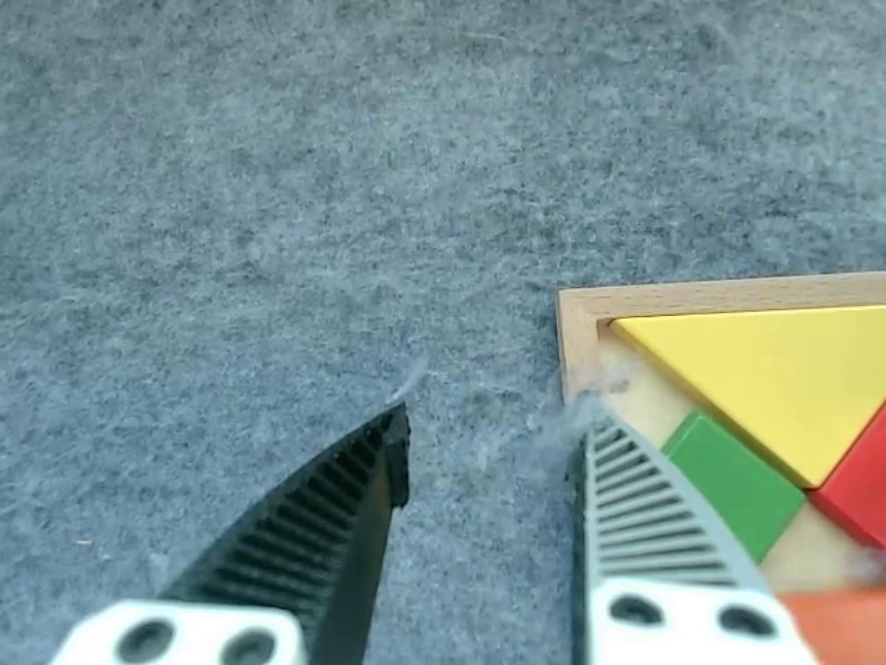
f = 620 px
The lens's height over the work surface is 182 mm.
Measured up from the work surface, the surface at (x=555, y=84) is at 0 mm.
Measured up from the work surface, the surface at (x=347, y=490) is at 72 mm.
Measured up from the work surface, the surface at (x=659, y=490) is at 76 mm.
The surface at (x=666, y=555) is 90 mm above the work surface.
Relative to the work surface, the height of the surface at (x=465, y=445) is 0 mm.
